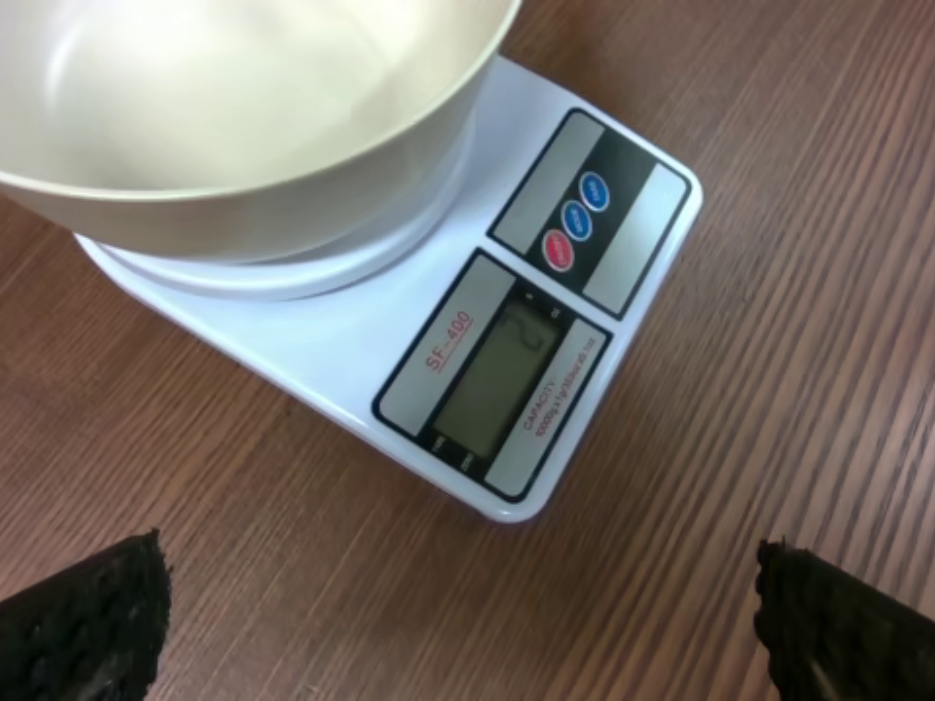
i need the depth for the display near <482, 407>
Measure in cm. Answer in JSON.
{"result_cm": 20.3}
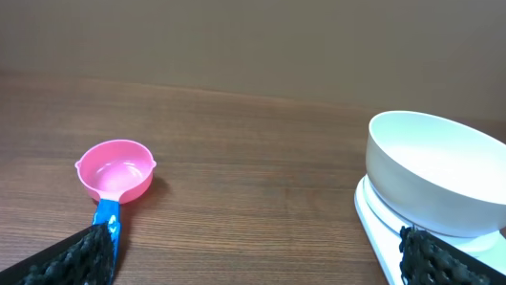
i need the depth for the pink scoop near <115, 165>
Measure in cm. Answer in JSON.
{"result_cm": 35.5}
